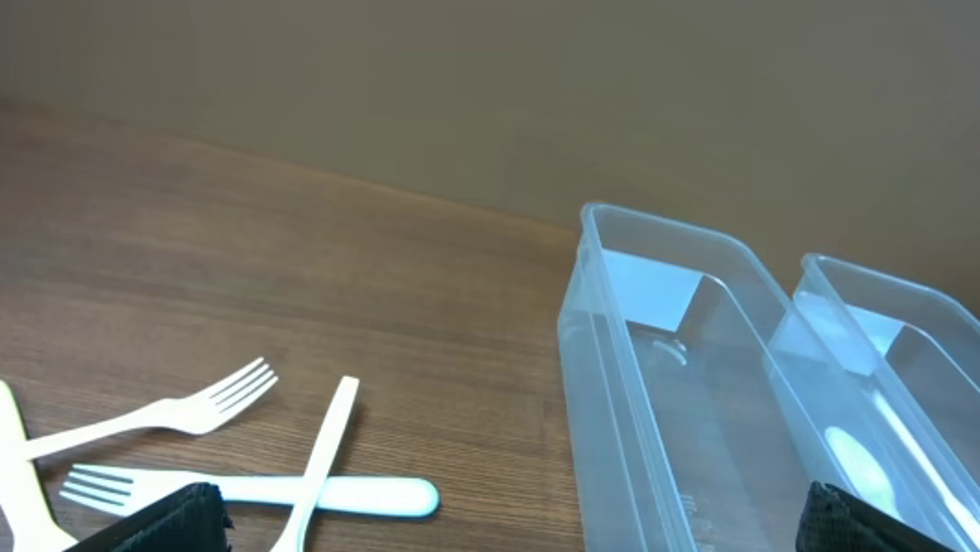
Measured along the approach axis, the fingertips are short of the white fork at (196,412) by 17.5 cm.
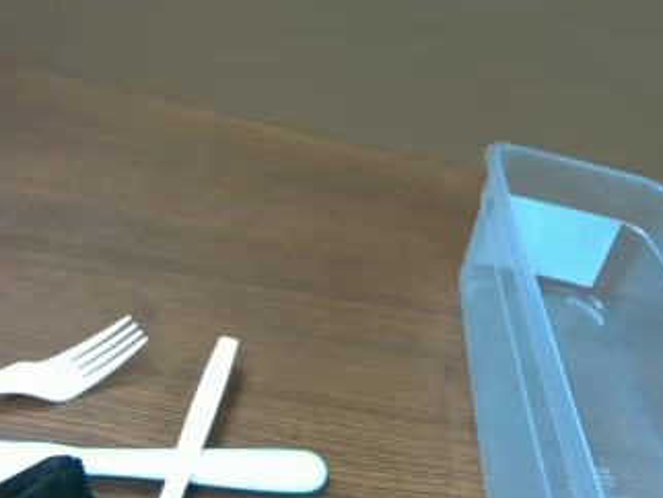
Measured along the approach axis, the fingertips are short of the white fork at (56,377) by 17.5 cm.
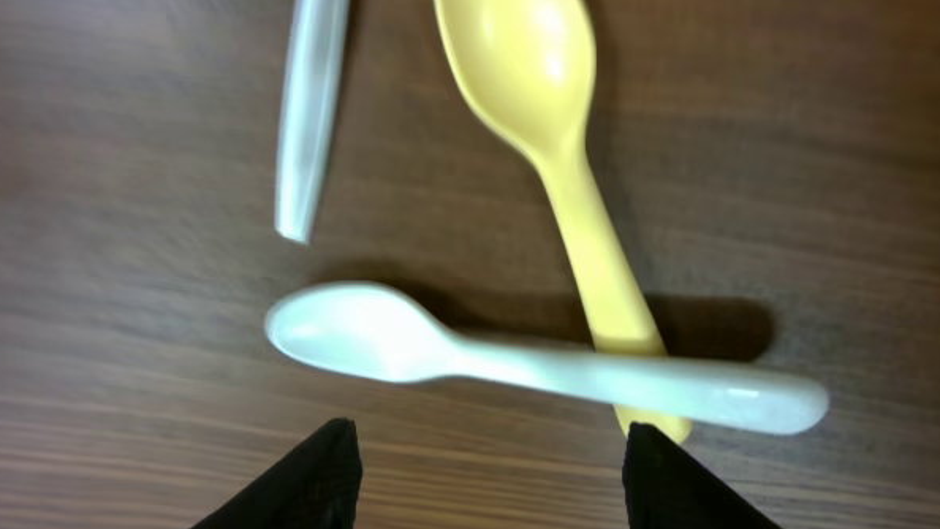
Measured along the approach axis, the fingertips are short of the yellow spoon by 5.6 cm.
